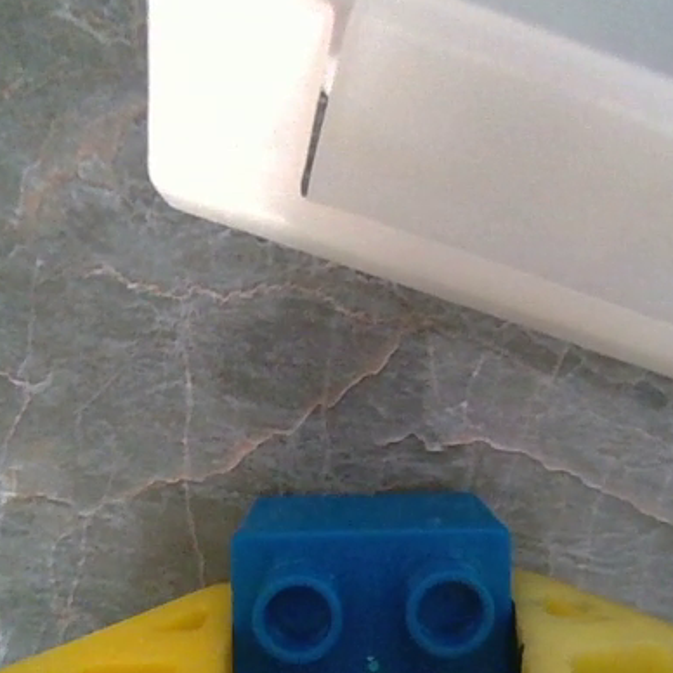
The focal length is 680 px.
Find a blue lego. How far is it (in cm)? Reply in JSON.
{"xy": [377, 646], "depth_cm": 7.6}
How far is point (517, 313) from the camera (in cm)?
7.1
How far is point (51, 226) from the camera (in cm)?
9.6
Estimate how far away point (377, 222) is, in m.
0.07
